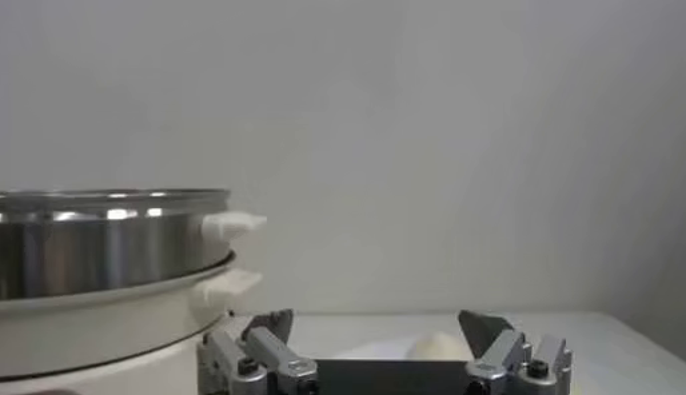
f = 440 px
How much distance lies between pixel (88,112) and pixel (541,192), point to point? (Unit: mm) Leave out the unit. 735
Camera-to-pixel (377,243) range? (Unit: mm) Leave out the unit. 720
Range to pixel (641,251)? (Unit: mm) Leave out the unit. 692
